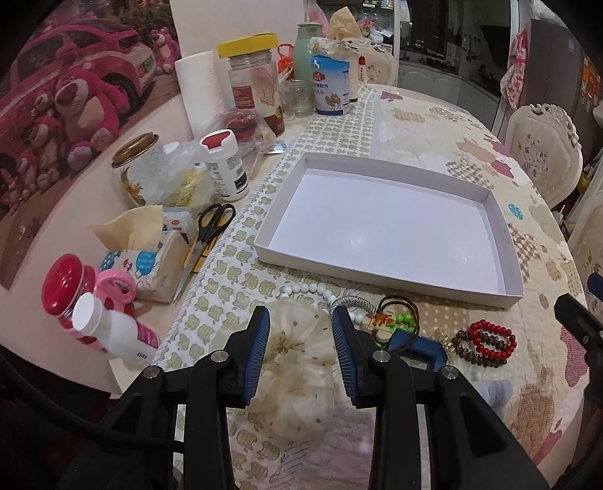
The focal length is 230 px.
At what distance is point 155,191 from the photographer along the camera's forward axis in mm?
278

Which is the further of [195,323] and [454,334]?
[195,323]

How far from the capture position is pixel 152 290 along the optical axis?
22.8 centimetres

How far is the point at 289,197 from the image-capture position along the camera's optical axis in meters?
0.33

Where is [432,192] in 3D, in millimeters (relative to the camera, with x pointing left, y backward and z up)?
(-219, -333, 102)

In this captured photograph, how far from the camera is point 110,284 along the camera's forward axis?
0.20 meters

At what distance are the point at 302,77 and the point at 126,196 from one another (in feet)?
1.91

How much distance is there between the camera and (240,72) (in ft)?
1.17

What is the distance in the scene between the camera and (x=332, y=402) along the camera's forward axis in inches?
6.34

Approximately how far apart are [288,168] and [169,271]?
265mm

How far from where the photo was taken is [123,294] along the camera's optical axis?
22.3cm

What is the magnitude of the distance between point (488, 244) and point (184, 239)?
1.451 ft

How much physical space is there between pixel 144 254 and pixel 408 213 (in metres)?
0.36

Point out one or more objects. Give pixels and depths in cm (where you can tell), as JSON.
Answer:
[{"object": "paper towel roll", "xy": [199, 94], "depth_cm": 34.0}, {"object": "silver mesh bangle", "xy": [352, 301]}, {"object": "cream fabric scrunchie", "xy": [297, 346], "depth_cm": 19.2}, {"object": "red bead bracelet", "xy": [494, 339]}, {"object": "empty white shallow box", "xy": [381, 225], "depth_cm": 29.6}, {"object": "white bead string", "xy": [305, 289]}]

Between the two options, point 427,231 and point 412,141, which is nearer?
point 427,231

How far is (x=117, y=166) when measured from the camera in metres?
0.23

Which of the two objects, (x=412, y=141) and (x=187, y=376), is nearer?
(x=187, y=376)

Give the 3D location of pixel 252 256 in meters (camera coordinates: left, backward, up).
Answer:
(0.060, -0.283, -0.003)
